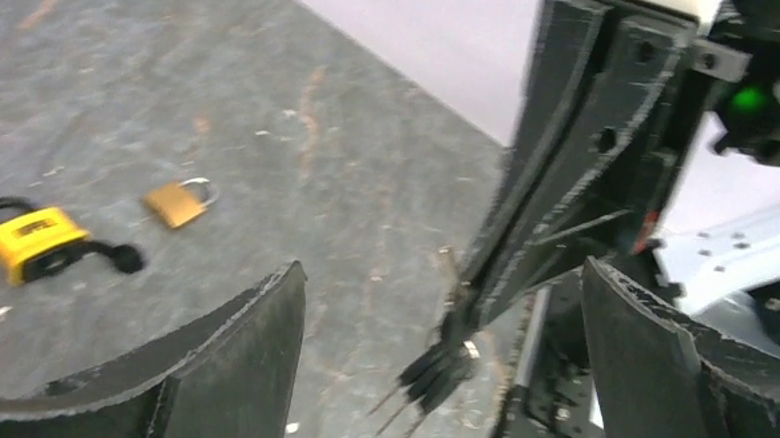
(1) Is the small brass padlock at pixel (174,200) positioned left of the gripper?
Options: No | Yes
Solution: Yes
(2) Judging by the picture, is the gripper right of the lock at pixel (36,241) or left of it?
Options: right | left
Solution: right
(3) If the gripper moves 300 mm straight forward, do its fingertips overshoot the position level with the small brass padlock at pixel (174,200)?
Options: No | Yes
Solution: Yes
